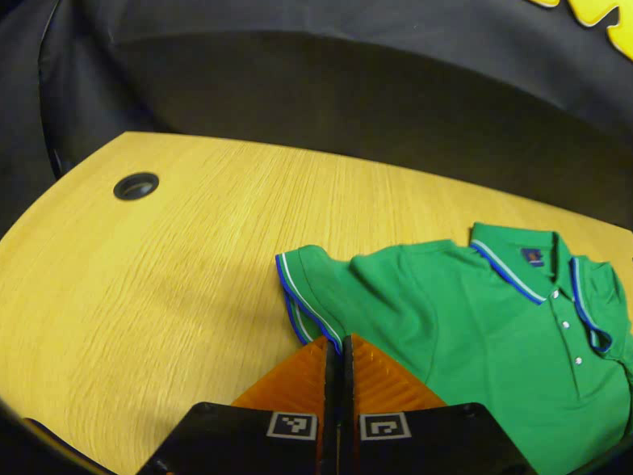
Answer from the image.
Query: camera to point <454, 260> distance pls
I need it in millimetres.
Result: 196 mm.
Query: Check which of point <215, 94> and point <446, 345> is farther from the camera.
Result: Point <215, 94>.
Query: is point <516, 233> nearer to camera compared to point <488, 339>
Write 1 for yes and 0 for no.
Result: 0
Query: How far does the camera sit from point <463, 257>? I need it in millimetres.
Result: 194 mm.
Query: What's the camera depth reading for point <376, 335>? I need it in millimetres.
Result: 143 mm.
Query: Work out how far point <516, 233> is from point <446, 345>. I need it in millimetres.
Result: 170 mm.
